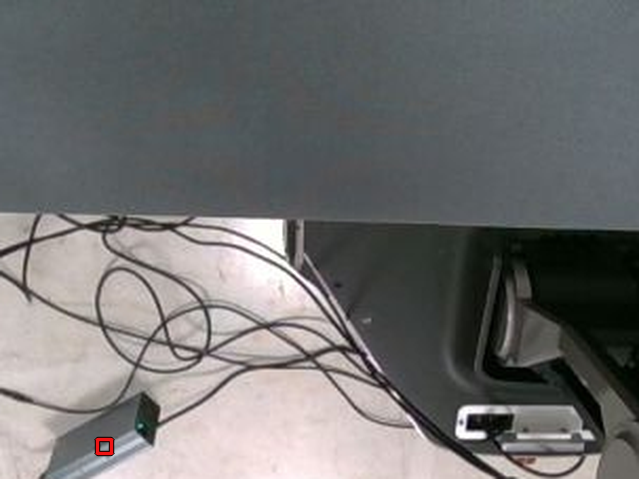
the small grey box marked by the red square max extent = 0.23 m
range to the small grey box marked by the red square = 1.39 m
